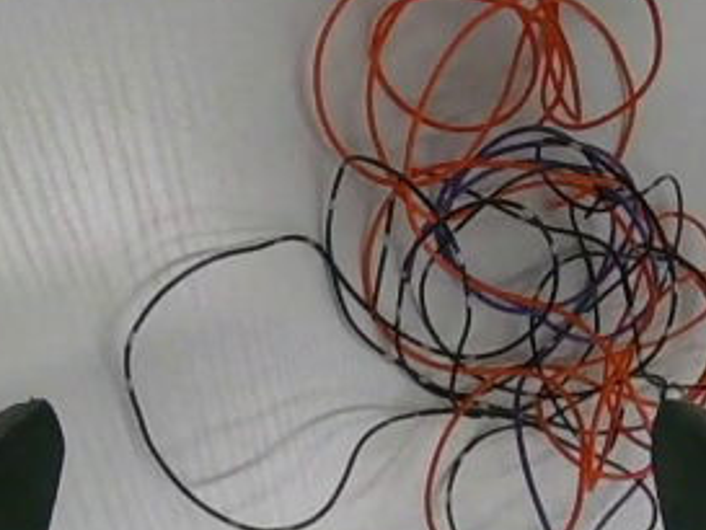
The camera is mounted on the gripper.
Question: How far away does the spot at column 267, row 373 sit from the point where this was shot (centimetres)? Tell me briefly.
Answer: The camera is separated from the spot at column 267, row 373 by 27cm.

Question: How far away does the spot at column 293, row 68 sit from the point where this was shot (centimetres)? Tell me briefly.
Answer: The camera is separated from the spot at column 293, row 68 by 27cm.

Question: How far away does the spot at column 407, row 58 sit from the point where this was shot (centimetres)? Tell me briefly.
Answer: The camera is separated from the spot at column 407, row 58 by 28cm.

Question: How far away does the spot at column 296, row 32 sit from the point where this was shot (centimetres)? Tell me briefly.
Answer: The camera is separated from the spot at column 296, row 32 by 27cm.

